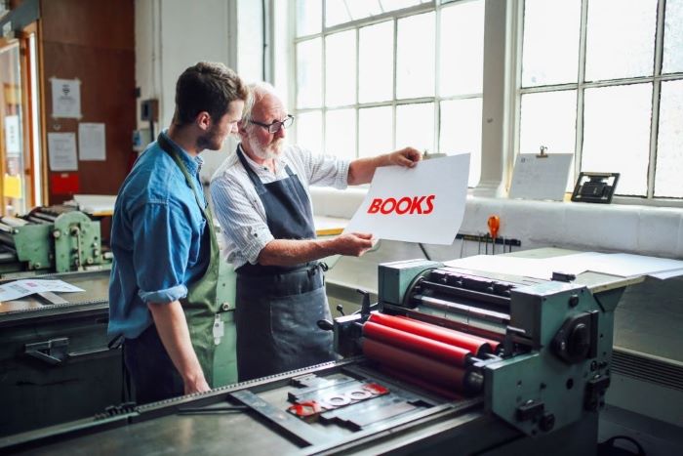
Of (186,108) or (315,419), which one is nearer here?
(315,419)

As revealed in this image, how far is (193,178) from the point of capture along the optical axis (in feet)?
5.44

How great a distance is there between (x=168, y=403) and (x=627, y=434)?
1.87 meters

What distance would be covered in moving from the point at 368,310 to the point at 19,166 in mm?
5256

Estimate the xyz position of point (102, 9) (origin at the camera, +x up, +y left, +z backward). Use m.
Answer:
(1.72, 1.87, -4.95)

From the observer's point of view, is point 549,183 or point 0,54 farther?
point 0,54

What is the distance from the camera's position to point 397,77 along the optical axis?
3592mm

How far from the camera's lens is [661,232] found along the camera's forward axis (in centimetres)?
227

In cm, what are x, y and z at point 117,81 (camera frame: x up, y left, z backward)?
(118, 180, -507)

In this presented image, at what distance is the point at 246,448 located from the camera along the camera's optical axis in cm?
115

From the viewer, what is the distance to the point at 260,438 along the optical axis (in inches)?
46.8

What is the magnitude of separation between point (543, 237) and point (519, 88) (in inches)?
29.5

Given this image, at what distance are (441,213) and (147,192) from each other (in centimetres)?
78

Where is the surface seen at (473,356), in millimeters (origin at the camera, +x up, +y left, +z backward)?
(-276, -283, -1349)

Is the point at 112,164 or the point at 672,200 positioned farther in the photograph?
the point at 112,164

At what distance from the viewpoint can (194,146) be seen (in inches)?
64.6

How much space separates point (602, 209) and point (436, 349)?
1381 millimetres

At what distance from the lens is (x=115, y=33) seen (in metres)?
5.02

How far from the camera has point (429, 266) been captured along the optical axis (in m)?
1.75

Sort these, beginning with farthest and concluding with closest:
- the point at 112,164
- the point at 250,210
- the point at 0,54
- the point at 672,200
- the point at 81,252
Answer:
the point at 0,54, the point at 112,164, the point at 81,252, the point at 672,200, the point at 250,210

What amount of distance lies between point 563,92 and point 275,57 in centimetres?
210

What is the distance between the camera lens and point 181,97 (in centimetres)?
158

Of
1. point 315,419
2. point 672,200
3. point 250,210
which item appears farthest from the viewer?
point 672,200
